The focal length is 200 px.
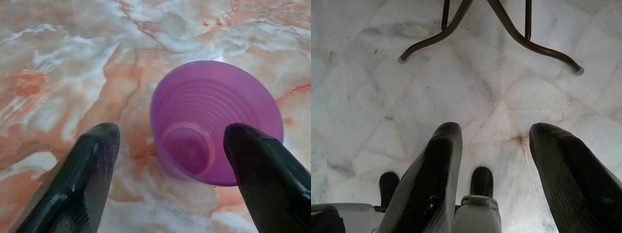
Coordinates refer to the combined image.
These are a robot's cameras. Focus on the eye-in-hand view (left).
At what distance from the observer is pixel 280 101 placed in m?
0.230

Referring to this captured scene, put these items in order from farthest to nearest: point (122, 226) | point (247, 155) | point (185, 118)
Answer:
point (185, 118)
point (122, 226)
point (247, 155)

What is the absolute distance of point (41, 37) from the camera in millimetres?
273

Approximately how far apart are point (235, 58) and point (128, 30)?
16.0cm

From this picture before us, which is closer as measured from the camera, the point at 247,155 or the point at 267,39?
the point at 247,155

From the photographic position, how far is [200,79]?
0.136 meters

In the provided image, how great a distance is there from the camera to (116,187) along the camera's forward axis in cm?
16.6

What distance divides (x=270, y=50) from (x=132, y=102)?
21.6cm

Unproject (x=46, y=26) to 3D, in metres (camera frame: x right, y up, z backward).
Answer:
(-0.163, 0.131, -0.287)

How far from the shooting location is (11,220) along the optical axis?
150 mm

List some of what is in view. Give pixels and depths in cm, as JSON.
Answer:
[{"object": "cup", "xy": [215, 121], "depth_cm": 17.1}]

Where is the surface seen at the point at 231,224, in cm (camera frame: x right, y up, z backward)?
(5.8, -8.6, -15.6)

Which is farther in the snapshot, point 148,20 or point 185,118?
point 148,20

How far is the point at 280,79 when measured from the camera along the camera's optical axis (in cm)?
25.0

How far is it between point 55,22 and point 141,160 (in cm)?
25.5

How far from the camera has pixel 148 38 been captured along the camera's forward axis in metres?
0.282

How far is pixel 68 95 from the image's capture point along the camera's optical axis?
218 mm

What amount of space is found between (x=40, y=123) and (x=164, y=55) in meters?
0.168
